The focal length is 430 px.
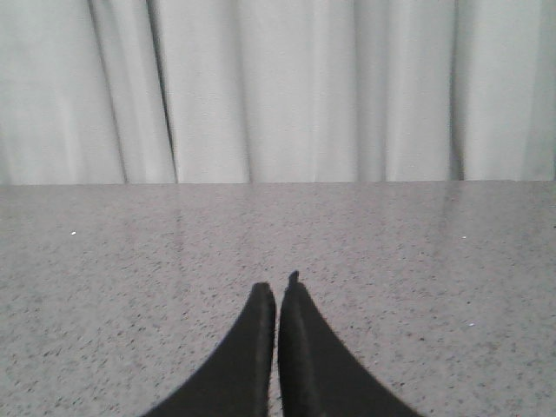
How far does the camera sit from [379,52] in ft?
1.925

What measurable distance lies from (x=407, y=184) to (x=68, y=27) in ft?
1.638

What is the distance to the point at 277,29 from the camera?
583mm

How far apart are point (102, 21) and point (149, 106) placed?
0.123 meters

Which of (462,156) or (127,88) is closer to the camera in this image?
(127,88)

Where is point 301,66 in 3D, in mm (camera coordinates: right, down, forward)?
(31, -172, 591)

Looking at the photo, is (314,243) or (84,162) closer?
(314,243)

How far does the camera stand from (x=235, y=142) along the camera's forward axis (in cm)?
60.6

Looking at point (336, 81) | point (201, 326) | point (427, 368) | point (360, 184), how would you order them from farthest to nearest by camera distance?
point (360, 184) > point (336, 81) > point (201, 326) > point (427, 368)

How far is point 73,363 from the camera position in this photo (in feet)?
0.884

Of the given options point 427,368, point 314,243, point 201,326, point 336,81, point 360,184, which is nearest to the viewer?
point 427,368

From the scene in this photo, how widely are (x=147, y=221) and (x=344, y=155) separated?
0.283 metres

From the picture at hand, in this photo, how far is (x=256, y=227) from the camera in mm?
466

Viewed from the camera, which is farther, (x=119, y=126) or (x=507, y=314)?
(x=119, y=126)

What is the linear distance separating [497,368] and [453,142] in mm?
436

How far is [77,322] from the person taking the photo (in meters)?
0.310

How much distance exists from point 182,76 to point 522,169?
0.494m

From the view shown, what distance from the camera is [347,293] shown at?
0.338 m

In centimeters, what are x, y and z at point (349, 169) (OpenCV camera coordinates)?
(10.2, -3.1, 61.6)

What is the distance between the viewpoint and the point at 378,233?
449mm

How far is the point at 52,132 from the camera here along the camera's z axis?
0.611 m

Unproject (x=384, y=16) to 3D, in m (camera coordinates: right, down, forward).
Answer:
(0.140, -0.232, 0.571)

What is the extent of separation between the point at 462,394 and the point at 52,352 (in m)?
0.251
